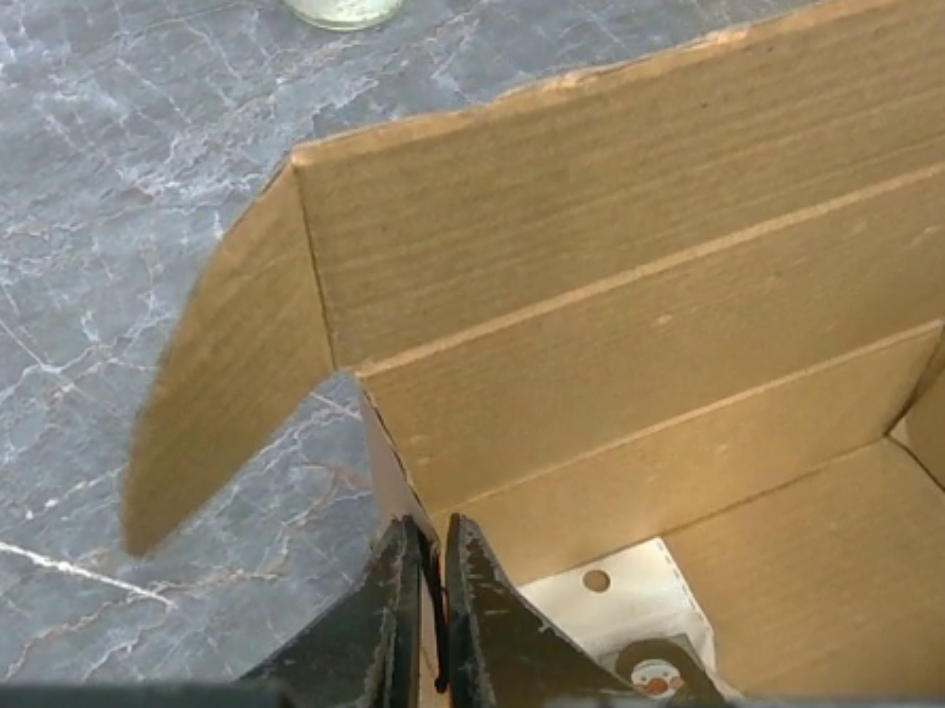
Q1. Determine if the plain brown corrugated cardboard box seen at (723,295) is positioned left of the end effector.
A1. nope

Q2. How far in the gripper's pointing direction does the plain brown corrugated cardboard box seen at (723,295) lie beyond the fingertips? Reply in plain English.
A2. Ignoring sideways offset, the plain brown corrugated cardboard box seen at (723,295) is ahead of the fingertips along the gripper's axis by 1.8 in.

